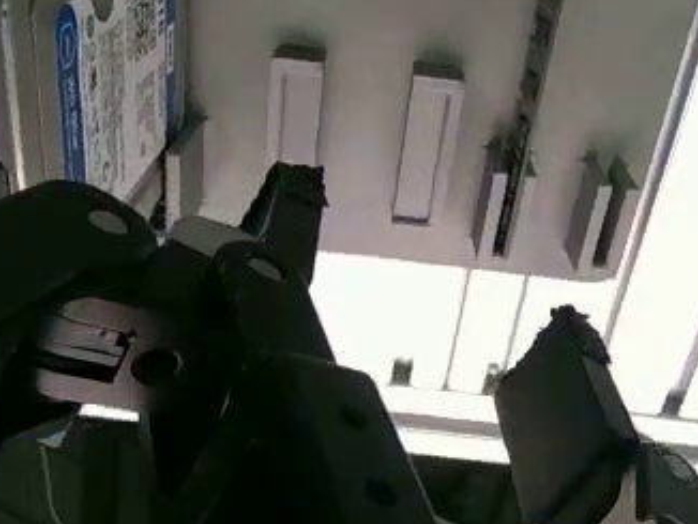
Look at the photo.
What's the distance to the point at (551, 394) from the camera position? 5.5 in
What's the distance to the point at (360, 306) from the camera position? 13.7 in
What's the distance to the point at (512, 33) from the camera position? 11.4 in
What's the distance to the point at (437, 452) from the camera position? 14.9 in
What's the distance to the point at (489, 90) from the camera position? 11.7 in
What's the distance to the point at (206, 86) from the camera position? 11.8 in
